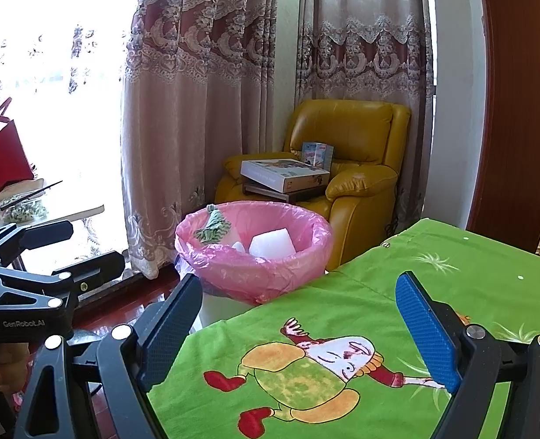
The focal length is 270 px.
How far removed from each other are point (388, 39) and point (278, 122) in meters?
1.032

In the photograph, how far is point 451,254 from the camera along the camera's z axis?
35.9 cm

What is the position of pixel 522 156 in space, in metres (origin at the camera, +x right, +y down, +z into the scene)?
(0.723, -0.173, 0.508)

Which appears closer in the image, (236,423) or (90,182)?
(236,423)

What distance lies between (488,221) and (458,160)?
874 mm

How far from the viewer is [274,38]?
4.924 feet

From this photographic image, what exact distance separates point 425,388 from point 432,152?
5.256ft

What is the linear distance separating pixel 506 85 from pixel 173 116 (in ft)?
4.572

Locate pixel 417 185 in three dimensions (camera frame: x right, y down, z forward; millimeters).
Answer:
(997, -227, 1627)

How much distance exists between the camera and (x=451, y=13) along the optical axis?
37.95 inches

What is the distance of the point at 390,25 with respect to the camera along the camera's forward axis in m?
1.397

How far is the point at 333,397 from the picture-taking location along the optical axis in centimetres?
17.6

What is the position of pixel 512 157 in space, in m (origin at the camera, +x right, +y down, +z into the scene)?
(0.696, -0.172, 0.531)

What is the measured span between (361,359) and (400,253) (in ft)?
0.717

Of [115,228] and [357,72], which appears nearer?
[115,228]

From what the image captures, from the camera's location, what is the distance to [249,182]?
1.354 meters

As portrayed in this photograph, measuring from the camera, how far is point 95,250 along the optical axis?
3.874 feet

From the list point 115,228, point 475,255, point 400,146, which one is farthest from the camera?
point 400,146

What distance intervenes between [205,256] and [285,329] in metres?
0.130

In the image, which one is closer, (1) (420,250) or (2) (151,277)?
(1) (420,250)

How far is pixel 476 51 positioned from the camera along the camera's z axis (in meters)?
0.887

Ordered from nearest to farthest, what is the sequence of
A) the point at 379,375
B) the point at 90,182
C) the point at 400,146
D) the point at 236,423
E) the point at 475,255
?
the point at 236,423, the point at 379,375, the point at 475,255, the point at 90,182, the point at 400,146

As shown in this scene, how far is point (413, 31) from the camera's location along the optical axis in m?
1.294
